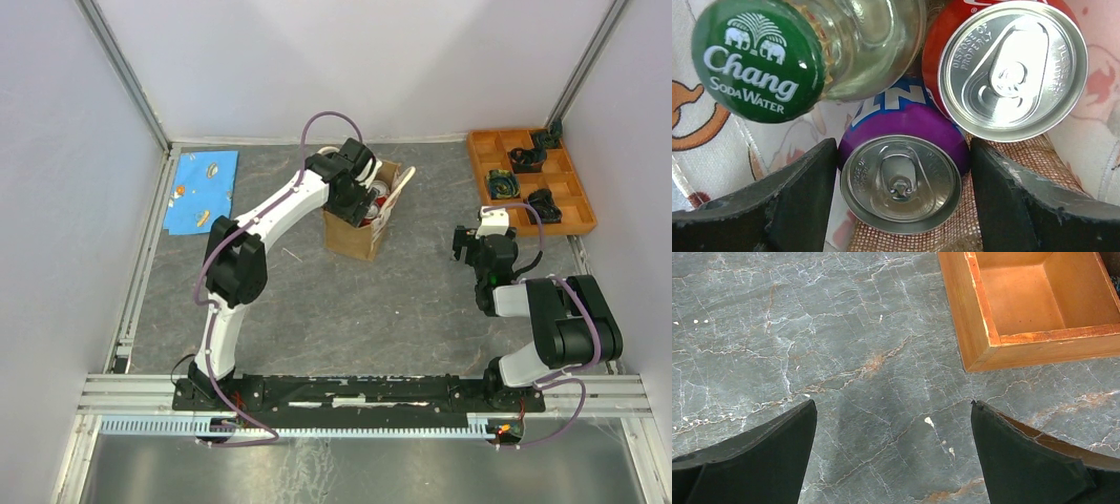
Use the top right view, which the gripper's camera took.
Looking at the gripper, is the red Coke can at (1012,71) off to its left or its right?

right

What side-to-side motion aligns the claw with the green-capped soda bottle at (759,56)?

3.5cm to the left

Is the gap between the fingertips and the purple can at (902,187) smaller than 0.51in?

no

